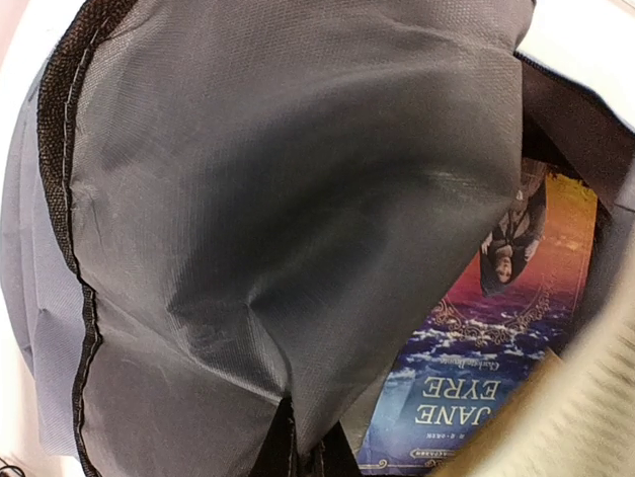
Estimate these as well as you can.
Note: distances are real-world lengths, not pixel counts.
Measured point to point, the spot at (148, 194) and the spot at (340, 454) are 0.131 meters apart.
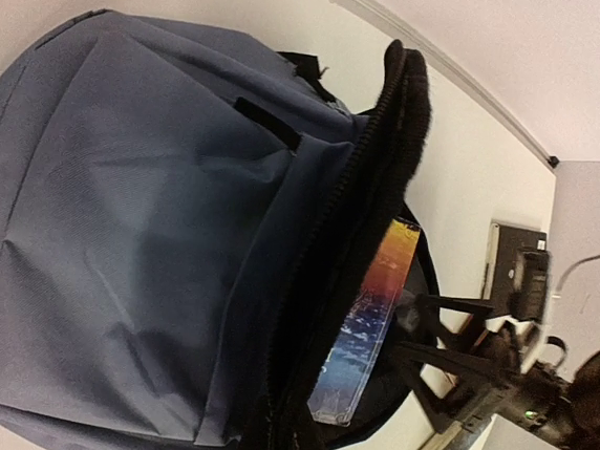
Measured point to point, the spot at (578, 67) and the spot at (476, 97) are 0.171 meters apart.
